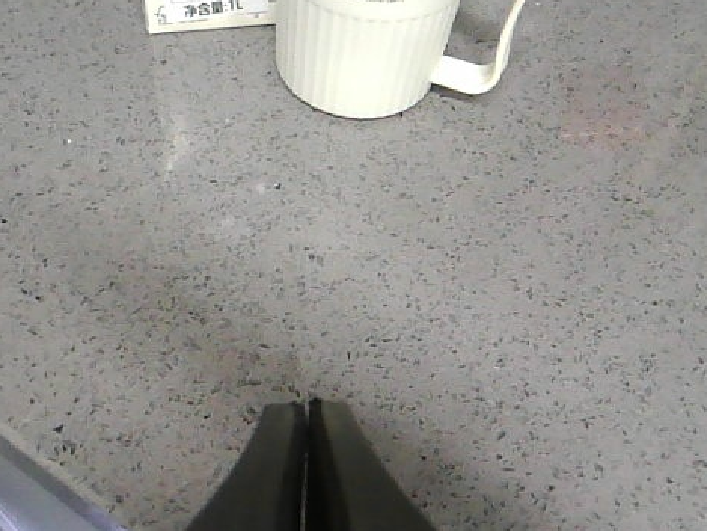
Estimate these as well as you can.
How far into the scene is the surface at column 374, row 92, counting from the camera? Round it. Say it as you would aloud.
Thirteen inches.

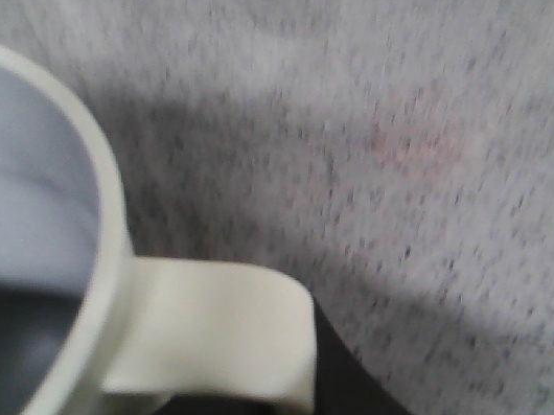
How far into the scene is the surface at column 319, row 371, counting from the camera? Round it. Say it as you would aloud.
Three inches.

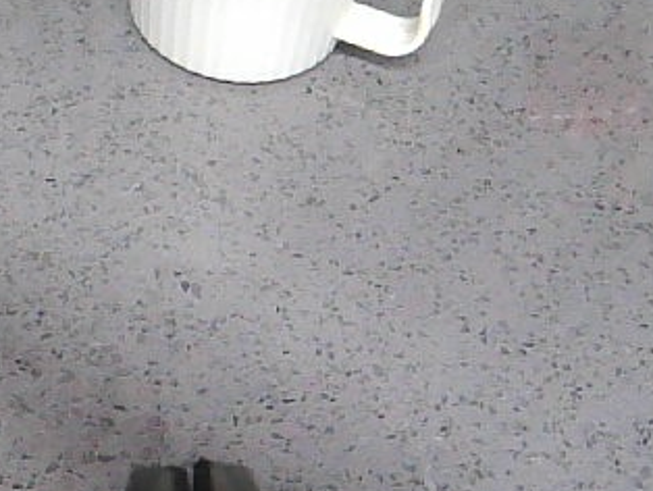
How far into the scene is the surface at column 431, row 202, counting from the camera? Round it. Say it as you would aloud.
Thirteen inches.

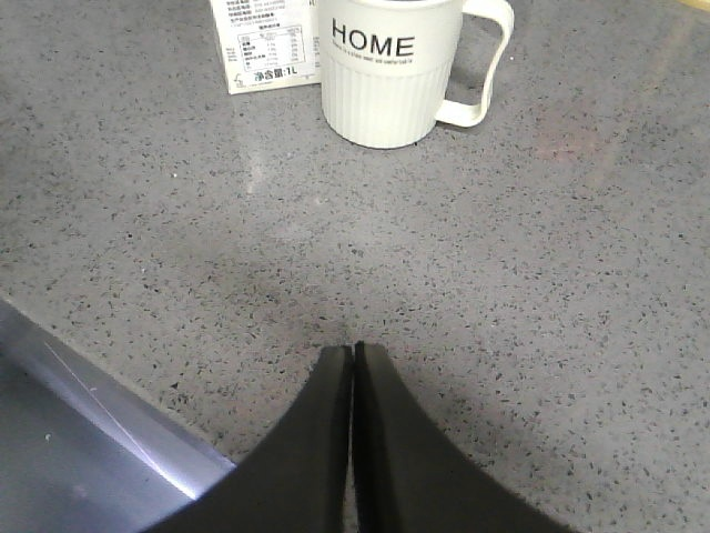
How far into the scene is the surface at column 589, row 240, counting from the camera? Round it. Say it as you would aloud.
Twelve inches.

